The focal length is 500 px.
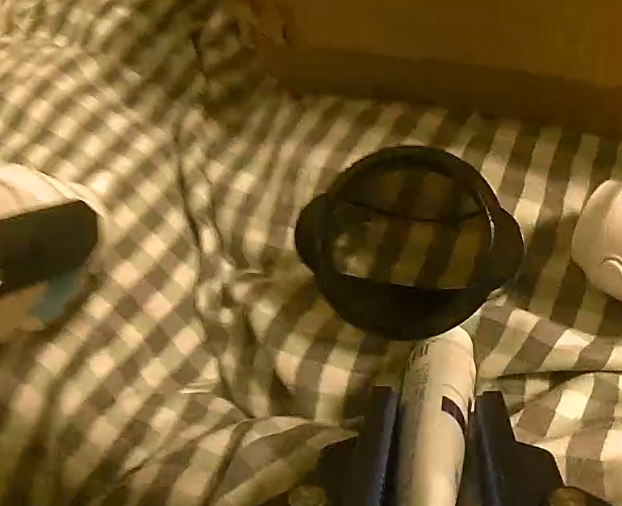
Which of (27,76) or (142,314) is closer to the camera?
(142,314)

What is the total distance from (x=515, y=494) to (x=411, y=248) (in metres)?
0.129

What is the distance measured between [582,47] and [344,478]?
179 millimetres

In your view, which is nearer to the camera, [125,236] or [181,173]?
[125,236]

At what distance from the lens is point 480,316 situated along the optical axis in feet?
0.544

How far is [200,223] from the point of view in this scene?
0.236 m

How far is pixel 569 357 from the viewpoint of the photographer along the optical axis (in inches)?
5.76

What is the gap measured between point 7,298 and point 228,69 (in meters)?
0.197

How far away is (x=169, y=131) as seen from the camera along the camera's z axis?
0.852 ft

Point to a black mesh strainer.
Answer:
(408, 244)

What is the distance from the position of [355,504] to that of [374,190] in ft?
0.413

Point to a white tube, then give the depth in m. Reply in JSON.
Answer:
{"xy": [432, 437], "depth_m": 0.096}

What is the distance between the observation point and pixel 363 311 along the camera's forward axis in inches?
6.20

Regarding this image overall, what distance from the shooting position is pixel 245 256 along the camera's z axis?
0.740 ft

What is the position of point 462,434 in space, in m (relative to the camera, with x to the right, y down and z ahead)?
(0.032, 0.040, 0.099)

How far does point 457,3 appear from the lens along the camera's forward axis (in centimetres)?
17.6

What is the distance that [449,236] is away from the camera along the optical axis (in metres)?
0.192

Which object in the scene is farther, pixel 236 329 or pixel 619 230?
pixel 236 329

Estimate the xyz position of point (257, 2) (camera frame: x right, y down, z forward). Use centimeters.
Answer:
(-3.1, -11.8, 21.6)
